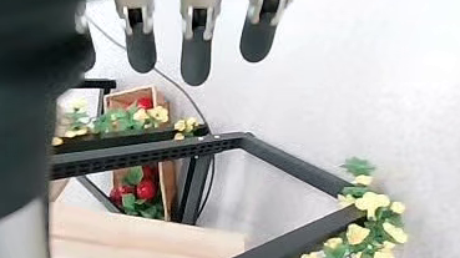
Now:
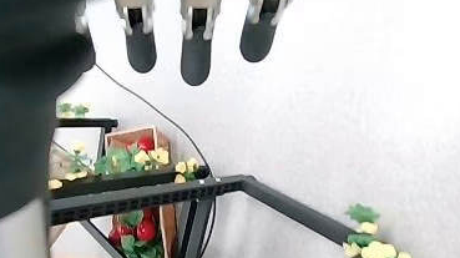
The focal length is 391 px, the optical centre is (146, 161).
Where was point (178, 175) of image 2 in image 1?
[178, 133]
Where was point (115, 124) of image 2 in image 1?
[113, 84]
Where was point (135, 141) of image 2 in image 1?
[134, 101]
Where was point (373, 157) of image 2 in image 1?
[371, 110]
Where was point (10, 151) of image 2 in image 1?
on the gripper
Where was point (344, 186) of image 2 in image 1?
[342, 139]
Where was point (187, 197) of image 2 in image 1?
[186, 153]
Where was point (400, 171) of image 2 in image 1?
[398, 123]
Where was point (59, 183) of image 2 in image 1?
[59, 141]
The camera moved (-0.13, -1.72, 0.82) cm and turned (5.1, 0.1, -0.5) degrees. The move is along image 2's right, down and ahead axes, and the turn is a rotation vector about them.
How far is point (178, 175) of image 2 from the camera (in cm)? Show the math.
In image 1: (178, 133)
Lens distortion: small
With the camera's turn undone = (178, 133) rotated by (-5.1, -0.1, 0.5) degrees = (177, 168)
Disparity in y = 168 − 175 = -7 px, too small to triangulate
Depth by eye ≈ 86.3 cm
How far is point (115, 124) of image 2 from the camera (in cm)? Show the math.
In image 1: (113, 84)
Lens distortion: small
With the camera's turn undone = (113, 84) rotated by (-5.1, -0.1, 0.5) degrees = (113, 119)
Disparity in y = 119 − 124 = -5 px, too small to triangulate
Depth by eye ≈ 120.6 cm
